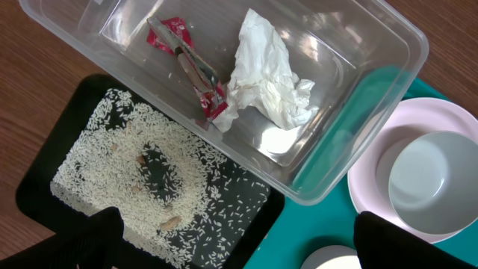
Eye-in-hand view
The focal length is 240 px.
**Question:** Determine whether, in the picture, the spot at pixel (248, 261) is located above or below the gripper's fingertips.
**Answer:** below

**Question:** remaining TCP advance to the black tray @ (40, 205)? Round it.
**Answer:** 0.17 m

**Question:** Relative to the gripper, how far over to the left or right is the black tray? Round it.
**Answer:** left 0.26 m

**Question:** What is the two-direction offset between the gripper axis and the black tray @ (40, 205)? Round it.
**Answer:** left 0.26 m; down 0.15 m

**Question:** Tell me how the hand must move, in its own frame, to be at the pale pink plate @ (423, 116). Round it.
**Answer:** right 0.24 m; down 0.04 m; forward 0.22 m

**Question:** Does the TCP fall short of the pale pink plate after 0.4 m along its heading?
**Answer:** no

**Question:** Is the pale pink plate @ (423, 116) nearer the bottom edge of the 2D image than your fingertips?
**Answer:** no

